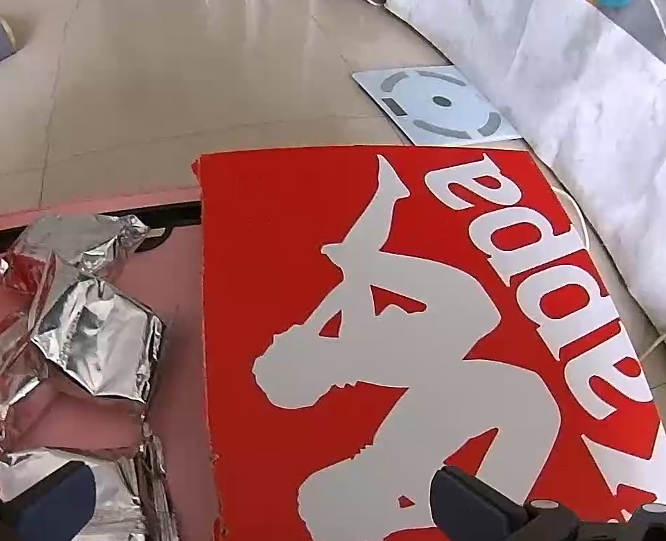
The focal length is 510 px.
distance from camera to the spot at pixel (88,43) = 104.2 cm.
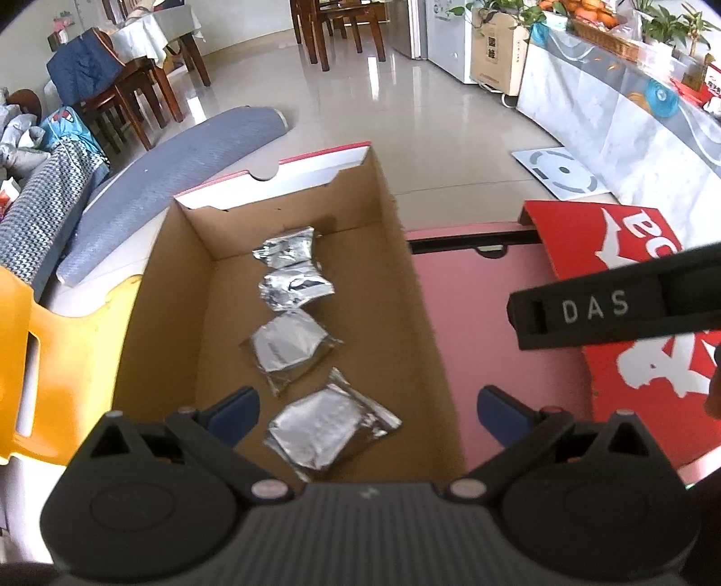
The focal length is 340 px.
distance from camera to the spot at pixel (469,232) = 39.3 cm.
